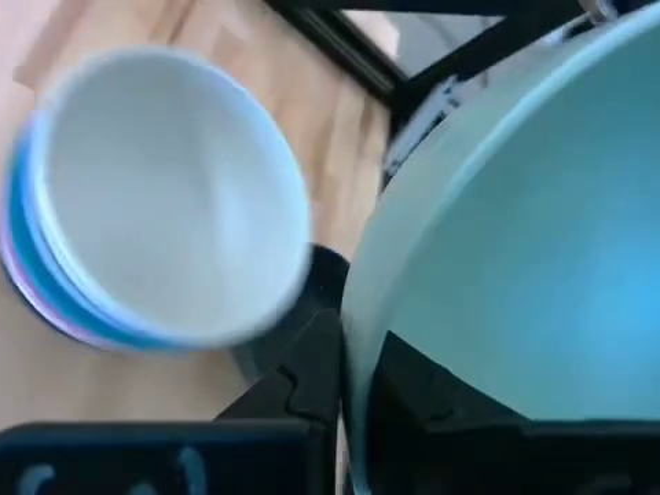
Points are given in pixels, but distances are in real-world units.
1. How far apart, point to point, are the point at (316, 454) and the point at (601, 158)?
Approx. 0.119 m.
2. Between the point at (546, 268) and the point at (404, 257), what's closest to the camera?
The point at (404, 257).
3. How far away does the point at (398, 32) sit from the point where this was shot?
Approx. 0.744 m.
